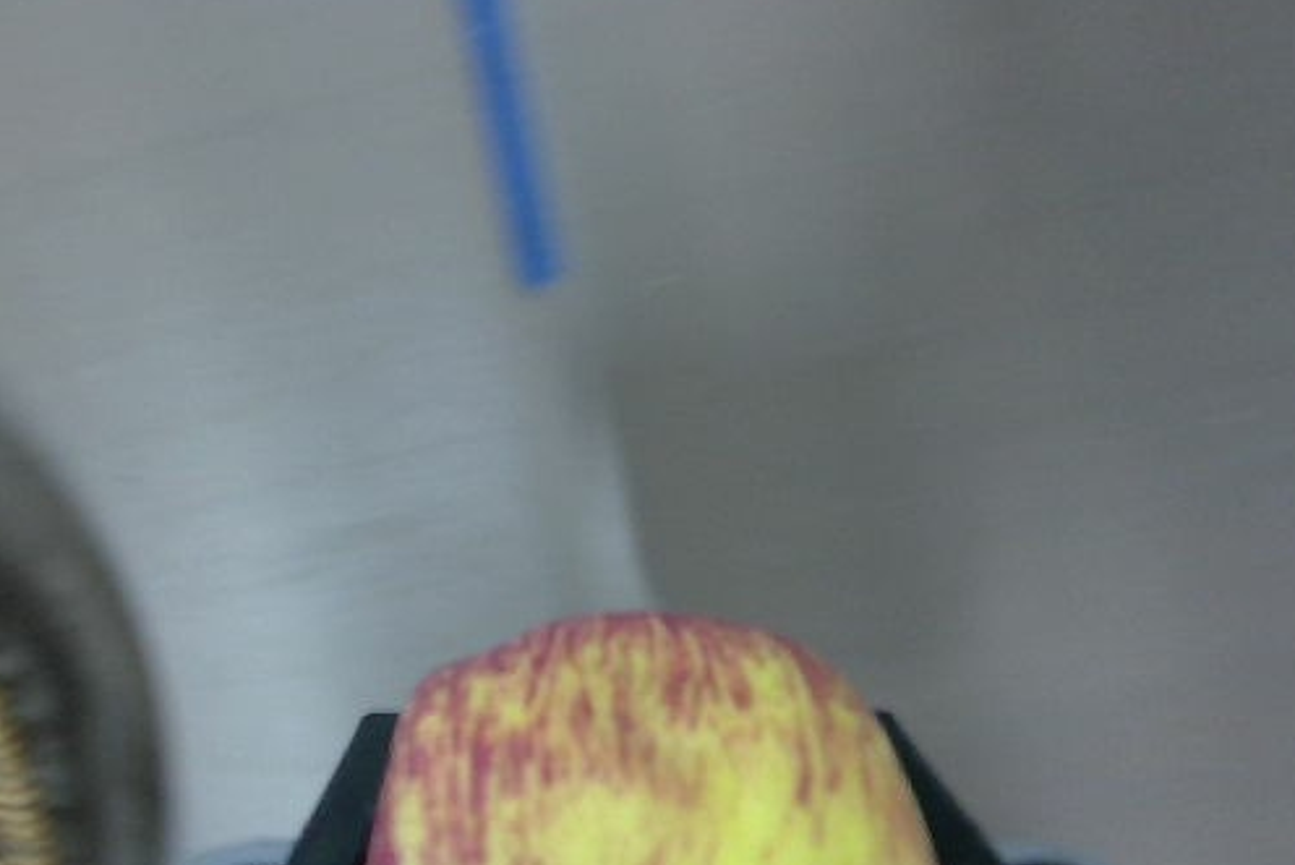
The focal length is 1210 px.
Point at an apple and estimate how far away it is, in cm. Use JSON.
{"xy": [646, 811], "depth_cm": 10.4}
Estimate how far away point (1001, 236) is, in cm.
24.9
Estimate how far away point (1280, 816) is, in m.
0.251
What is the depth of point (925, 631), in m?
0.257
